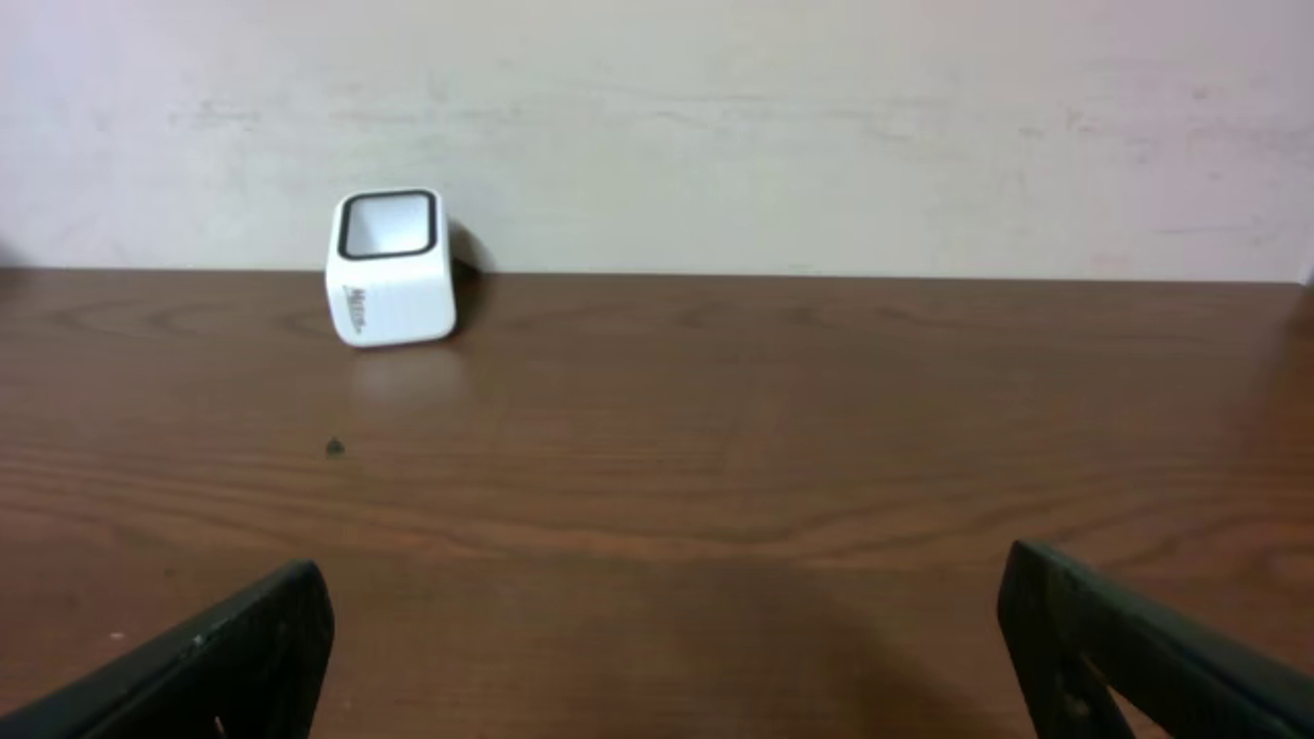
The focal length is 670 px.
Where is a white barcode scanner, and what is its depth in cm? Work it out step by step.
Location: (391, 263)
Edges: (324, 274), (449, 261)
Span in pixels = sqrt((449 - 324)^2 + (274 - 261)^2) = 126 px
True span: about 8.6 cm
Distance from the camera = focal length * true span / span in pixels = 670 * 8.6 / 126 = 45.7 cm
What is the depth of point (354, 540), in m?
0.330
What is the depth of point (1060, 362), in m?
0.466
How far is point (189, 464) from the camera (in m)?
0.381
